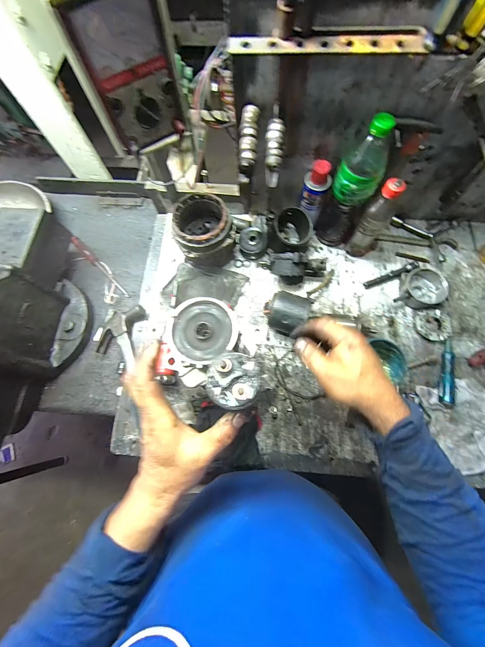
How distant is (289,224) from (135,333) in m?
0.46

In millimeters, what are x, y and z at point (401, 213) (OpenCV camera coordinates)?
(373, -259, 599)

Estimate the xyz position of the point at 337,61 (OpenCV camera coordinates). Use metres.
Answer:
(0.131, -0.363, 0.353)

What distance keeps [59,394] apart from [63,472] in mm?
1124

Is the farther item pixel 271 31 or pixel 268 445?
pixel 268 445

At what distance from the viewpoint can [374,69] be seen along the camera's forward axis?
0.35 m

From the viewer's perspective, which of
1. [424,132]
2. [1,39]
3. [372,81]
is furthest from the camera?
[1,39]

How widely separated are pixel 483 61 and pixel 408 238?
1.145ft

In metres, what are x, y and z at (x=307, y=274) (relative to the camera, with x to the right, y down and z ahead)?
(0.155, -0.115, 0.604)

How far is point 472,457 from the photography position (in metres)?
0.47

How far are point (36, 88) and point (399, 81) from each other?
2.521 feet

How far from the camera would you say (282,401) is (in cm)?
51.9

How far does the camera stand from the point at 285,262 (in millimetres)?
532

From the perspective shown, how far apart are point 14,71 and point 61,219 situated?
1.004ft

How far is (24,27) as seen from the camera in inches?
20.52

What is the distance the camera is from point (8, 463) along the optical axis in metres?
1.28

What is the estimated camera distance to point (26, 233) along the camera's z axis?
521 mm

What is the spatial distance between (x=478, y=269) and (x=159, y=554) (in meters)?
0.81

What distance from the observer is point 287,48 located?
1.038 ft

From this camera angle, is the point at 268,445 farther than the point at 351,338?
Yes

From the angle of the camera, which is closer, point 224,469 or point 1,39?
point 224,469

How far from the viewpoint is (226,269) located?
61.1 centimetres

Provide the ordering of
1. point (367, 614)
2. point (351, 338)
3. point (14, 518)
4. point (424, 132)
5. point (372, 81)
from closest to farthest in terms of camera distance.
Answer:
point (367, 614), point (351, 338), point (372, 81), point (424, 132), point (14, 518)
